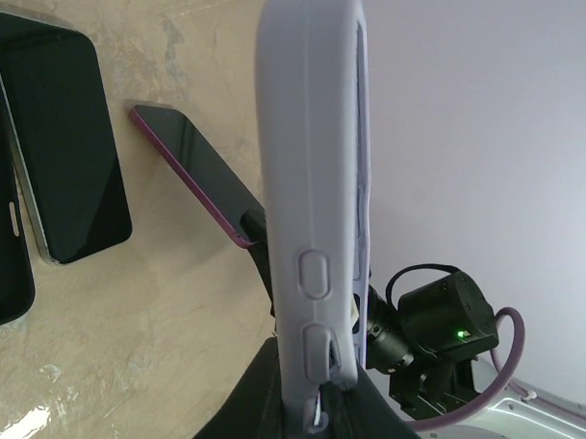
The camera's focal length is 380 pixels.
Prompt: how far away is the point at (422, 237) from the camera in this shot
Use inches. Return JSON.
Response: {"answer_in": 29.7}

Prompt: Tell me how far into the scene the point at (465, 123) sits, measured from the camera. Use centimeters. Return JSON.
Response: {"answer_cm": 68.7}

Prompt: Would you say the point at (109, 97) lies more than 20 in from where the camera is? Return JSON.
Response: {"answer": false}

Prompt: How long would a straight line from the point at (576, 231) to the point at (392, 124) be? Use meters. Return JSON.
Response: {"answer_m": 0.387}

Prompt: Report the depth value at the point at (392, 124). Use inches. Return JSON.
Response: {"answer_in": 28.7}

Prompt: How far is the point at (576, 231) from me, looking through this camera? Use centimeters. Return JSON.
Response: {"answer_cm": 66.4}

